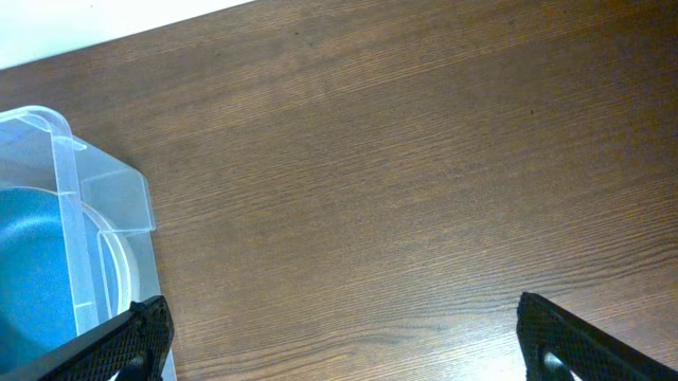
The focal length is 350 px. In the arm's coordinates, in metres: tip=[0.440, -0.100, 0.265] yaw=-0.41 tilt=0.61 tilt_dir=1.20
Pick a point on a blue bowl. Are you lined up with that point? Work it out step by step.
Blue bowl: pixel (36, 302)
Going straight down, the gripper lands at: (342, 268)
Gap right in the image ≈ -0.305 m
Gap up in the image ≈ -0.036 m
Image right, in the arm's axes = (cos(yaw), sin(yaw)) = (cos(-0.41), sin(-0.41)) = (0.917, -0.399)
Image up, in the arm's axes = (-sin(yaw), cos(yaw)) = (0.399, 0.917)
Move = gap right × image right + gap up × image up = -0.305 × (0.917, -0.399) + (-0.036) × (0.399, 0.917) = (-0.294, 0.089) m
New position = tip + move = (0.440, -0.100) + (-0.294, 0.089) = (0.146, -0.011) m
Length of the move = √((-0.294)² + 0.089²) = 0.307 m
Lined up (within 0.02 m)? 0.307 ≥ 0.02, so no
